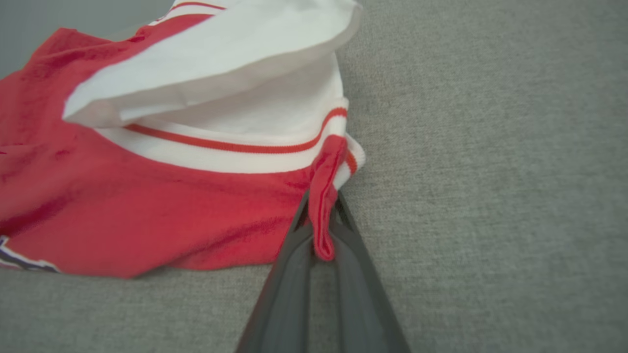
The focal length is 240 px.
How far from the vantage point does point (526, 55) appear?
4.90 inches

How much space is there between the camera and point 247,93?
4.29 inches

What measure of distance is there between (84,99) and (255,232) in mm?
87

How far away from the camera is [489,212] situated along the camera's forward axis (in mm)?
90

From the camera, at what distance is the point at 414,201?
0.097m

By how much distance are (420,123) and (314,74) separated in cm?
5.5

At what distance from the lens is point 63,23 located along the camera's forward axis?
1.994 feet

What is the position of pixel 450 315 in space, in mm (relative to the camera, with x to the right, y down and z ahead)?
(45, 46, 78)

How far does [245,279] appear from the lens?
9.7 centimetres

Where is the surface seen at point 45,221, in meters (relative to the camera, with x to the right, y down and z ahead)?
(-0.143, 0.025, 0.122)

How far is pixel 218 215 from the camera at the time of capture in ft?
0.344

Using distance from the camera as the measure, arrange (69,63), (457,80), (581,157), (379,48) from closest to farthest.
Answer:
1. (581,157)
2. (457,80)
3. (379,48)
4. (69,63)

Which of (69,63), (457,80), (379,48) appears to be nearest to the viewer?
(457,80)

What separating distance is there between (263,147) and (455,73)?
108 millimetres

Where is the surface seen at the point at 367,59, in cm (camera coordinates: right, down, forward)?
(3.3, -7.0, 14.5)

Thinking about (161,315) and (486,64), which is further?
(486,64)

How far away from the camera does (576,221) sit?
0.082 metres

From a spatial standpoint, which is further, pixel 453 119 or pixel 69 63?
pixel 69 63

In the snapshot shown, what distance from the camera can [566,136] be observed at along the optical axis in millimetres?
98

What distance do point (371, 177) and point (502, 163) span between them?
5.3 centimetres

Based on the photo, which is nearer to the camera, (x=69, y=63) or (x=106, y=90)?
(x=106, y=90)

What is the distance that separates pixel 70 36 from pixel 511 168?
0.346m

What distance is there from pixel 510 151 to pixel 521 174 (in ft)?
0.036
